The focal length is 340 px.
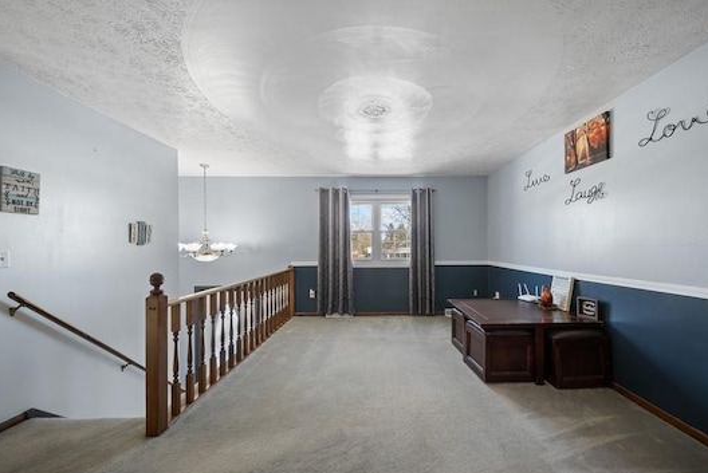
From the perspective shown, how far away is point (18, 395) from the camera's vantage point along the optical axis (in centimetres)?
229

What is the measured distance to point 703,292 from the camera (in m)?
2.26

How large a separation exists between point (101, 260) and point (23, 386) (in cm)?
121

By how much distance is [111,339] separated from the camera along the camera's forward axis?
10.9ft

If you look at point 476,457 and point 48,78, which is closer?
point 476,457

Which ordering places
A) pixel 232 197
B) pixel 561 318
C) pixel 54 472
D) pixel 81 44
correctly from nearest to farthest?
pixel 54 472 → pixel 81 44 → pixel 561 318 → pixel 232 197

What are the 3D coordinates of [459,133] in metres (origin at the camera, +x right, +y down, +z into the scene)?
(1.14, -1.13, 3.85)

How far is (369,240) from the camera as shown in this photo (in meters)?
6.27

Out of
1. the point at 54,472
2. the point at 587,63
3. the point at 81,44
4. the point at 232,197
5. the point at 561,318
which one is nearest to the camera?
the point at 54,472

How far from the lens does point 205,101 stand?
2.90 metres

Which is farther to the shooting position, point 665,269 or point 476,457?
point 665,269

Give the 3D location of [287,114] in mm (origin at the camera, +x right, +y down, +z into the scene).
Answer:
(-633, -1142, 3214)

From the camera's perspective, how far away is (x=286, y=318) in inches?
220

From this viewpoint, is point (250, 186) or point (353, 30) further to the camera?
point (250, 186)

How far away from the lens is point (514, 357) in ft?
10.2

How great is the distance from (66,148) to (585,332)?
4762 mm

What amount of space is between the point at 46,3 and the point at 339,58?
5.18ft

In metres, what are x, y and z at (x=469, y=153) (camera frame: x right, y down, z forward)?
(1.54, -1.11, 4.70)

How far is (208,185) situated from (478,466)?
5902 millimetres

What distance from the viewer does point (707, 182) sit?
7.36 ft

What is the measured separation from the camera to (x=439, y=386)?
2977 mm

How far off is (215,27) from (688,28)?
2704 mm

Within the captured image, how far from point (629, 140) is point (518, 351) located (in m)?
1.98
